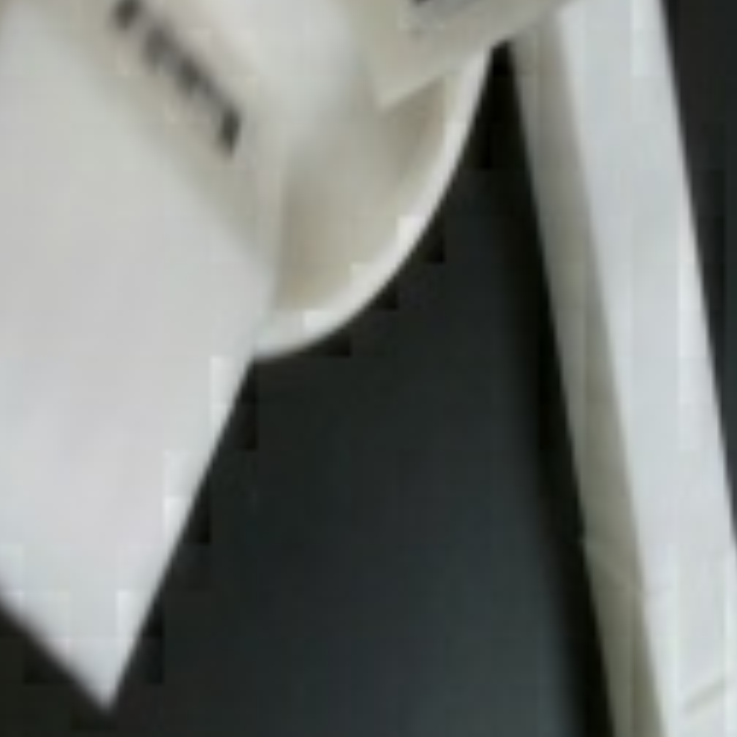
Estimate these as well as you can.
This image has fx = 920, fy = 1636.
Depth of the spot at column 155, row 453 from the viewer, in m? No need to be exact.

0.11

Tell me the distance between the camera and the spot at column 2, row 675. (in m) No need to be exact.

0.20

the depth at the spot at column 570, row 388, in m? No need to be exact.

0.21

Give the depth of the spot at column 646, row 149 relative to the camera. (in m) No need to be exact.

0.18

